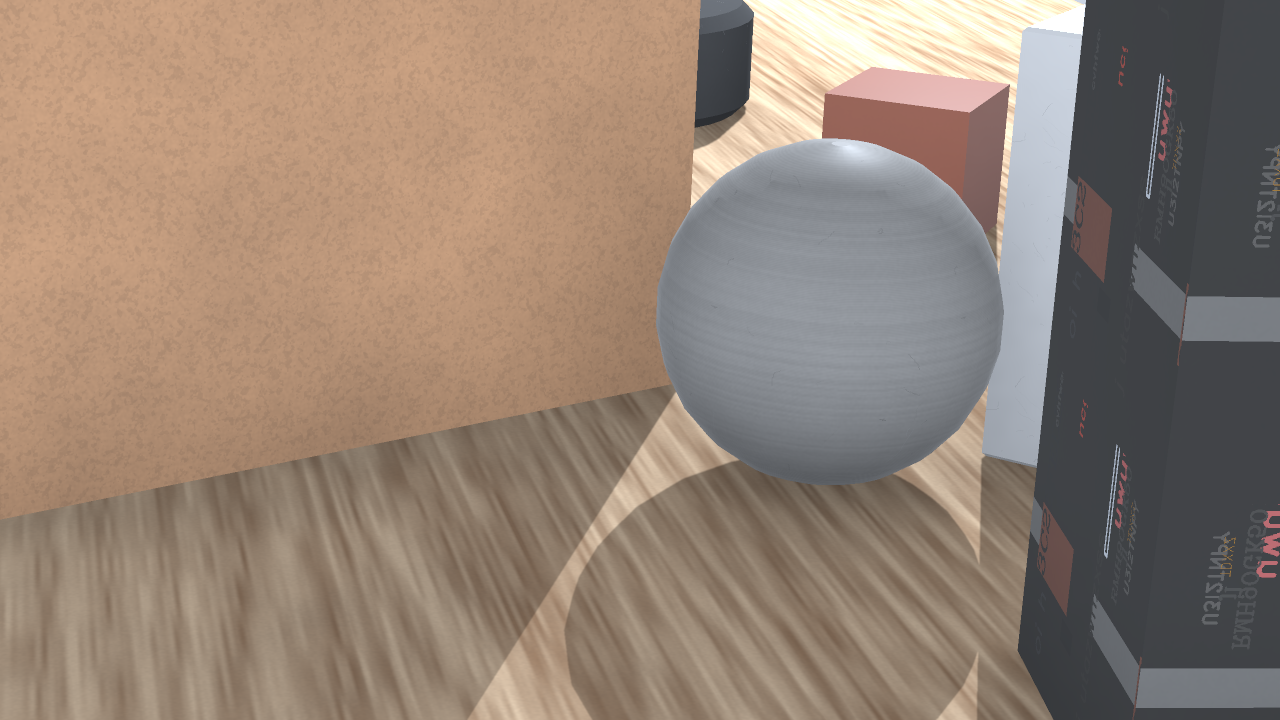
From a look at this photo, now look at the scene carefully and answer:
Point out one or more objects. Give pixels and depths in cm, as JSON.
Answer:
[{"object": "ball", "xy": [830, 312], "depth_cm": 40.4}]

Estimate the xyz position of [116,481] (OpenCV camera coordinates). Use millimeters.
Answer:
(-98, 23, 423)

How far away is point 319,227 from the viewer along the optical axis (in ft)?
1.415

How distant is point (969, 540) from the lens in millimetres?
420

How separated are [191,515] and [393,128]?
0.272 feet

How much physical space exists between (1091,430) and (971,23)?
0.591 m

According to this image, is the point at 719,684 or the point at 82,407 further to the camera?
the point at 82,407

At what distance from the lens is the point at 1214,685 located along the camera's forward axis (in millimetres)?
311

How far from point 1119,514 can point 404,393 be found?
17.7cm

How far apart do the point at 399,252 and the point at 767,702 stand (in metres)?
0.133

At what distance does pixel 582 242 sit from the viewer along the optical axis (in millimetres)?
468

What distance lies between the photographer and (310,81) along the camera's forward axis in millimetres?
421

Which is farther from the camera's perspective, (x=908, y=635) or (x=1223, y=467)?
(x=908, y=635)

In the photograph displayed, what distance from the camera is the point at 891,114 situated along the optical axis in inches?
23.11

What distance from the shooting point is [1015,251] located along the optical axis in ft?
1.456

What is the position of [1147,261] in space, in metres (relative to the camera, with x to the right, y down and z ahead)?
(0.069, -0.013, 0.309)

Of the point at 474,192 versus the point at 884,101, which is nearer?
the point at 474,192

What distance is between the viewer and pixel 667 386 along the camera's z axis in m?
0.492
